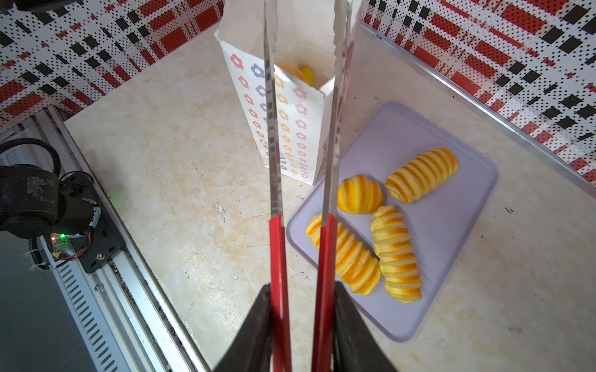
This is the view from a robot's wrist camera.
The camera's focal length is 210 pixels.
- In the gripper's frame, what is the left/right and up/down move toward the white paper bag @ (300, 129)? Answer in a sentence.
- Go 0.1cm to the right and 2.6cm up.
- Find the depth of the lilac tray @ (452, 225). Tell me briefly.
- About 38.9cm.
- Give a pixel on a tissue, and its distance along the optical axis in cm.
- I don't see the tissue anywhere in the frame.
